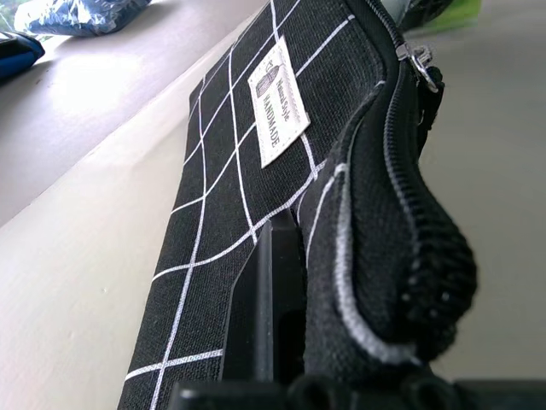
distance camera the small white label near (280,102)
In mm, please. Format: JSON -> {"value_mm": 137}
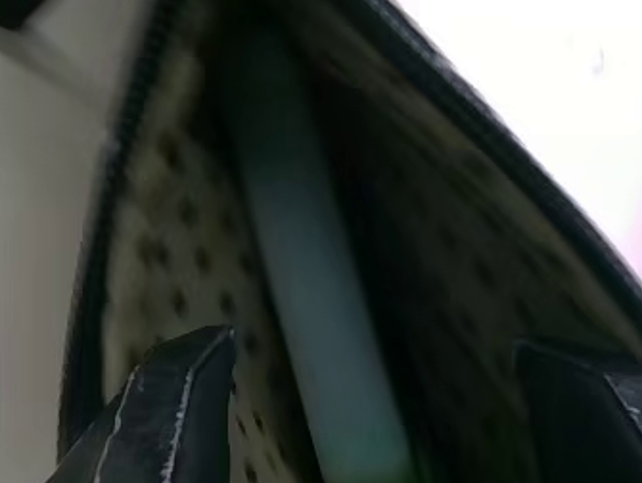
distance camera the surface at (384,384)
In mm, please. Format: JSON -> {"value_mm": 136}
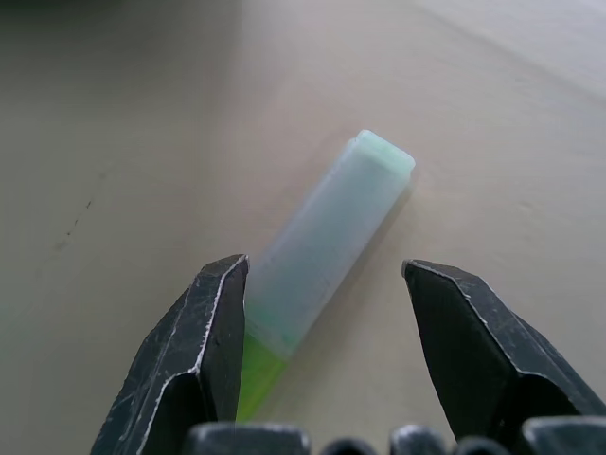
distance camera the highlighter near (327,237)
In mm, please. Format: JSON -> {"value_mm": 112}
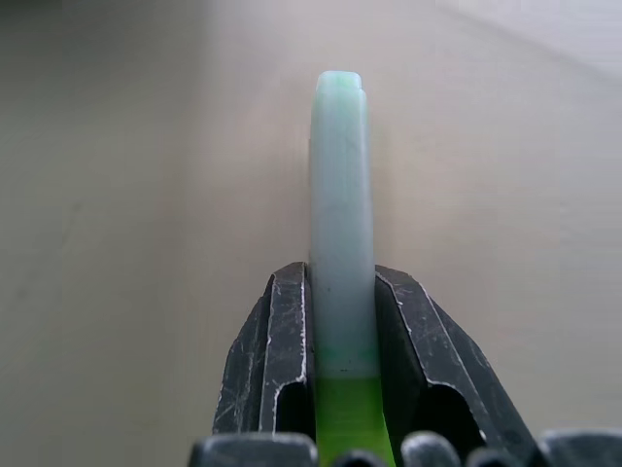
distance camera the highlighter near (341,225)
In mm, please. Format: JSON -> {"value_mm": 88}
